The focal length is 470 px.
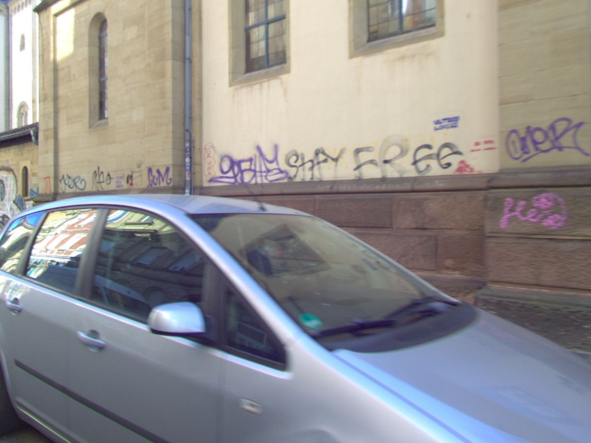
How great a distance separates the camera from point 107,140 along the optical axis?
9.74m

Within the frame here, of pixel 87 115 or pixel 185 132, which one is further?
pixel 87 115

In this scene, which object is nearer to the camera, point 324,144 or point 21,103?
point 324,144

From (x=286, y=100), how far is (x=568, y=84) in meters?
3.87

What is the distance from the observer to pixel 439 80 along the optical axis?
6186mm

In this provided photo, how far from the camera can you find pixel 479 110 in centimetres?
589

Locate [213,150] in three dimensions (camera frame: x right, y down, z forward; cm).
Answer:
(-153, -127, 850)

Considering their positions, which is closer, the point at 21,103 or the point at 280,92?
the point at 280,92

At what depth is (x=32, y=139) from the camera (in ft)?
41.0

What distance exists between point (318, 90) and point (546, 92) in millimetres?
3128

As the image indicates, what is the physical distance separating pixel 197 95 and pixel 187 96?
21cm

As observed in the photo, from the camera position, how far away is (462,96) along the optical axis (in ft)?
19.8

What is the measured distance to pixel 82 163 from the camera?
33.9 ft

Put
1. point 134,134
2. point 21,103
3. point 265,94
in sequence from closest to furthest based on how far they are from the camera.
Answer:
point 265,94, point 134,134, point 21,103

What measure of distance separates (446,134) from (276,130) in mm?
2724

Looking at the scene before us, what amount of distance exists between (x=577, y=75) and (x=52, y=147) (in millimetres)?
10733

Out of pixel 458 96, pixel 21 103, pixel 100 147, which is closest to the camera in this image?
pixel 458 96

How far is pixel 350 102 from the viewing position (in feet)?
22.6

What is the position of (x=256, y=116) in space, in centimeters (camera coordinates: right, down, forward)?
(-67, -174, 791)

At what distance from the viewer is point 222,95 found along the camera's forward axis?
833 cm

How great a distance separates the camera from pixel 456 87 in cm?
606

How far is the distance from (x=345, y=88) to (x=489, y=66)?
1930 millimetres

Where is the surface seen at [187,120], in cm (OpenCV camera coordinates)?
(-203, -185, 858)
